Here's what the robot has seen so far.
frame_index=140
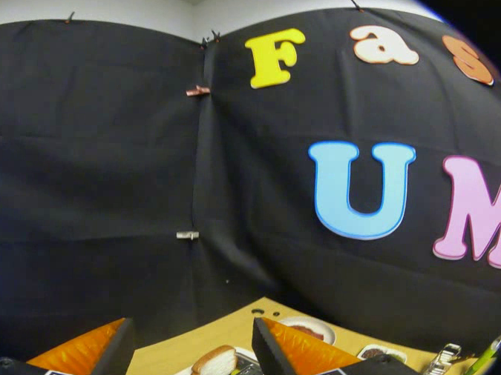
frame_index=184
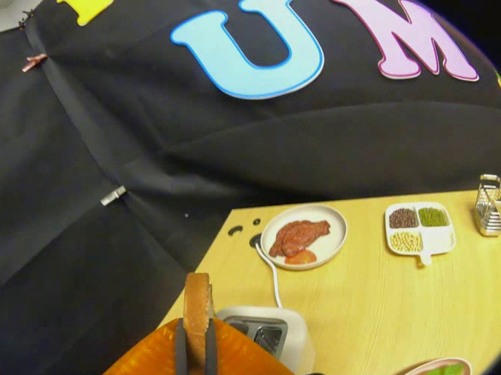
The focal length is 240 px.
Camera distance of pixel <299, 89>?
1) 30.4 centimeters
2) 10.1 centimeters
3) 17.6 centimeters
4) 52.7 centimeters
4
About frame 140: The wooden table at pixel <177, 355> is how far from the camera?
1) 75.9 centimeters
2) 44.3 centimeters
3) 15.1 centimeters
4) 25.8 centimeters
2
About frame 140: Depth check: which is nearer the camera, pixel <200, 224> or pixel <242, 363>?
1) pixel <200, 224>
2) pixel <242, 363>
2
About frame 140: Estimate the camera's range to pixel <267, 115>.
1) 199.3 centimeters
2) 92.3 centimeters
2
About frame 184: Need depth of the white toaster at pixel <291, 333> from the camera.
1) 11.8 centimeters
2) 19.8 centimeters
2
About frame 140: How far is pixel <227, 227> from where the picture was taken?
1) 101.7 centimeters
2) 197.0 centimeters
1
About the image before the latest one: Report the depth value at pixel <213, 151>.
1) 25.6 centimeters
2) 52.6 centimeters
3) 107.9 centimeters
3
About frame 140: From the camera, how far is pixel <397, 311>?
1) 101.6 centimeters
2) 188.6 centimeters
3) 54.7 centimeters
3
